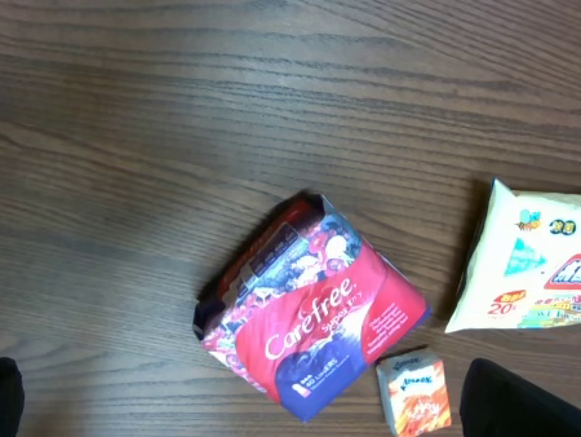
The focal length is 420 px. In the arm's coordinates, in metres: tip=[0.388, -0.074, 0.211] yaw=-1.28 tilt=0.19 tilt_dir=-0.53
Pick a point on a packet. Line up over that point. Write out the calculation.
Packet: pixel (311, 305)
Spot straight below the gripper: (189, 184)
Gap right in the image ≈ 0.074 m
Gap up in the image ≈ -0.067 m
Image right, in the arm's axes = (cos(yaw), sin(yaw)) = (cos(-1.28), sin(-1.28)) = (0.287, -0.958)
Image up, in the arm's axes = (-sin(yaw), cos(yaw)) = (0.958, 0.287)
Move = gap right * image right + gap up * image up = 0.074 * (0.287, -0.958) + (-0.067) * (0.958, 0.287) = (-0.043, -0.090) m
Goal = tip + move = (0.388, -0.074) + (-0.043, -0.090) = (0.345, -0.164) m
Length of the move = sqrt((-0.043)^2 + (-0.090)^2) = 0.100 m
Already lined up (within 0.02 m)? 0.100 >= 0.02, so no
